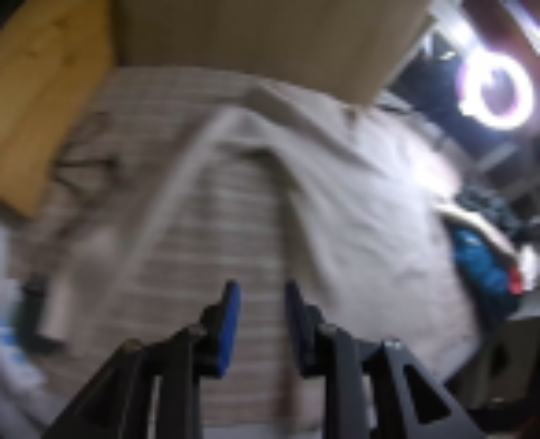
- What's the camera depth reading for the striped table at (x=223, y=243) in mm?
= 229
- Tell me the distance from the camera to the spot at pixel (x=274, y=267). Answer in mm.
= 237
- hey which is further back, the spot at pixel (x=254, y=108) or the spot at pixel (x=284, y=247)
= spot at pixel (x=254, y=108)
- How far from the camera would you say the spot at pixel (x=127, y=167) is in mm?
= 222
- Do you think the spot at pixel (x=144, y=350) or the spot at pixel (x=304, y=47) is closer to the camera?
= spot at pixel (x=144, y=350)
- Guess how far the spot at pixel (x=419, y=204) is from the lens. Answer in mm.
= 375
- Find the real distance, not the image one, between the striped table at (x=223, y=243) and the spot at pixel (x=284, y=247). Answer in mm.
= 69
